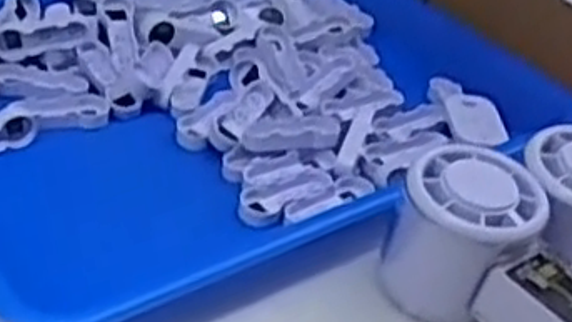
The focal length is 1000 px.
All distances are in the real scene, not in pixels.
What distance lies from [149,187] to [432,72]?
0.662 feet

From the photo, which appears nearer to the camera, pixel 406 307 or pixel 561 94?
pixel 406 307

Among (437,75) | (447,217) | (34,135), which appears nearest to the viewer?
(447,217)

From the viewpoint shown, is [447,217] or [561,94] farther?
[561,94]

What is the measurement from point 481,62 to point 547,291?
21.1 centimetres

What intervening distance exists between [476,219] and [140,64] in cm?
20.4

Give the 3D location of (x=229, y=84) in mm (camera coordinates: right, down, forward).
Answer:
(-31, -41, 540)

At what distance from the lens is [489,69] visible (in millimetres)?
584

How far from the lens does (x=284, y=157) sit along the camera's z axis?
1.622ft

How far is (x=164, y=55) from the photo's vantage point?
21.18 inches

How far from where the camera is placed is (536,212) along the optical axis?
1.372 ft

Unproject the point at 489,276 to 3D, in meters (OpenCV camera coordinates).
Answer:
(0.082, 0.047, 0.417)

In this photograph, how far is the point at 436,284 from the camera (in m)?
0.433

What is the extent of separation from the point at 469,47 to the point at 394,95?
0.234 feet

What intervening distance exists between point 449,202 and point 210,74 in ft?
0.590

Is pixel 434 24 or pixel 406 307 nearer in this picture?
pixel 406 307

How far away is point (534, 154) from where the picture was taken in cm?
45.1

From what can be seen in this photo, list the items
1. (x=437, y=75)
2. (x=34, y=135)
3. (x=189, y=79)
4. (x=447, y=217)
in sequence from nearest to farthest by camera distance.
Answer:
(x=447, y=217) < (x=34, y=135) < (x=189, y=79) < (x=437, y=75)

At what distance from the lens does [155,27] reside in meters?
0.546

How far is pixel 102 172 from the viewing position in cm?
47.7

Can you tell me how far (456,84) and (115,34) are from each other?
0.193 metres

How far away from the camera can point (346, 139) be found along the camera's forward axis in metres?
0.504

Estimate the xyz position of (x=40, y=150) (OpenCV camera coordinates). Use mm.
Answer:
(-119, -5, 478)
